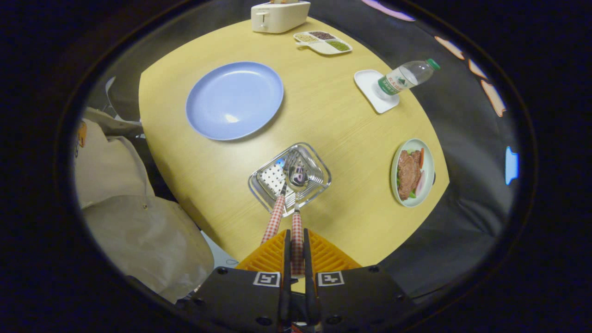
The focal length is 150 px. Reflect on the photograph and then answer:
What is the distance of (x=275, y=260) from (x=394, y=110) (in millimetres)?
469

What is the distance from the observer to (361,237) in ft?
1.123

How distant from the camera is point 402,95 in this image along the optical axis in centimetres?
33.9

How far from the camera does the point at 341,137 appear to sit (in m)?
0.319

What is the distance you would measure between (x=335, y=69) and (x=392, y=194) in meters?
0.413

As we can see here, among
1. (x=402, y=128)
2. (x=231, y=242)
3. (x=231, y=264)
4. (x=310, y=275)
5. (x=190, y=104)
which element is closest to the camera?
(x=310, y=275)

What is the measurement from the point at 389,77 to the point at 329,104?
18.1 centimetres

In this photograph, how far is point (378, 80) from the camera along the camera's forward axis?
0.286 metres

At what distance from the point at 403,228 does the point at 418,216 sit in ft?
0.258

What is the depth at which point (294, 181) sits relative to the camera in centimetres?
19.8

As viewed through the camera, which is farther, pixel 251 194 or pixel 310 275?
pixel 251 194

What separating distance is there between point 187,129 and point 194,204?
0.661ft

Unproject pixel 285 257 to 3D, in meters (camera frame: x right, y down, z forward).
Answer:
(-0.010, 0.068, 0.090)

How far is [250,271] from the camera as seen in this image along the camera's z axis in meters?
0.066

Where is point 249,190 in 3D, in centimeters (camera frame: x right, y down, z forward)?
(-10.2, 4.2, 30.0)

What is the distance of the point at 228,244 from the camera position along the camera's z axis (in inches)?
11.90

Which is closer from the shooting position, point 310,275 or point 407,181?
point 310,275

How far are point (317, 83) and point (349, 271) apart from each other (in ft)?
1.279

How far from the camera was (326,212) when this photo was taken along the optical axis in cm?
32.5

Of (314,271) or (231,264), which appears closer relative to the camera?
(314,271)

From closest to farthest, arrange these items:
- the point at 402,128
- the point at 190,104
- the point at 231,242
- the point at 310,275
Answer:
the point at 310,275 → the point at 190,104 → the point at 231,242 → the point at 402,128

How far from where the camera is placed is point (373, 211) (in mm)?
340

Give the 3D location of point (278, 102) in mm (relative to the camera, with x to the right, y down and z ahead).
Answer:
(-42, -161, 271)
